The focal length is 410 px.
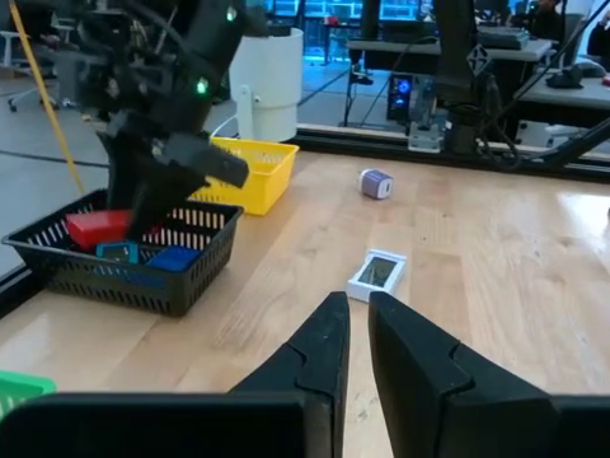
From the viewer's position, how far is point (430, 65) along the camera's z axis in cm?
97.0

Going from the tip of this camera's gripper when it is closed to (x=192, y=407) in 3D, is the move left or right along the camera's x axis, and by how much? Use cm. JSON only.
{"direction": "left", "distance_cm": 2.3}

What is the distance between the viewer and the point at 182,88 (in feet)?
1.021

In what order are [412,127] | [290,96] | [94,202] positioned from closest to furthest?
[94,202]
[290,96]
[412,127]

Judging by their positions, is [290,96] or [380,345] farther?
[290,96]

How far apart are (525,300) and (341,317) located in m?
0.321

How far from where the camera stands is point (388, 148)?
0.669 m

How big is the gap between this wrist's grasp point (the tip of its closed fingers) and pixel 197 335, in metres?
0.223

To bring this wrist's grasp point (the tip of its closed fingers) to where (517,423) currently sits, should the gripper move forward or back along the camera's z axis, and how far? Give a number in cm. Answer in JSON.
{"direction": "back", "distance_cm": 6.9}

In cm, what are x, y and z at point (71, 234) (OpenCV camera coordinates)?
(-19.3, 0.5, 34.6)

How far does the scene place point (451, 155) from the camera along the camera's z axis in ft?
2.116

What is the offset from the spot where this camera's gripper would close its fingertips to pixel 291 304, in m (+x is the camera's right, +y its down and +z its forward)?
(-0.024, 0.041, 0.227)

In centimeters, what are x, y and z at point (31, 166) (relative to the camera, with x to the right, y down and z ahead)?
(-195.4, -44.9, 297.9)

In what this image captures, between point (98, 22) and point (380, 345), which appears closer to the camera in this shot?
point (380, 345)

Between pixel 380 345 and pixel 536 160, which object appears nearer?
pixel 380 345

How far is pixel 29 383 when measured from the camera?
18.8cm

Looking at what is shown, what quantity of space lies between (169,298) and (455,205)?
0.367 metres

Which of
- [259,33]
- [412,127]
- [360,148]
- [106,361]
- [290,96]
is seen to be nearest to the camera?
[106,361]

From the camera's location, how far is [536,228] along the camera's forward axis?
1.530 feet

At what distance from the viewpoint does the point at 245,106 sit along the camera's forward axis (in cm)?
58.2

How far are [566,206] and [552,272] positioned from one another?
7.26 inches

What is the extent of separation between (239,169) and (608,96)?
0.889 m

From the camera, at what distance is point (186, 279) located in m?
0.298

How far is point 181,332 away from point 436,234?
28.5 cm

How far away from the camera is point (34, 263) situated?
0.322 meters

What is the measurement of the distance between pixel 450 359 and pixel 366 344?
241mm

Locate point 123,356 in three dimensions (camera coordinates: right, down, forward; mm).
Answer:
(-124, 88, 284)
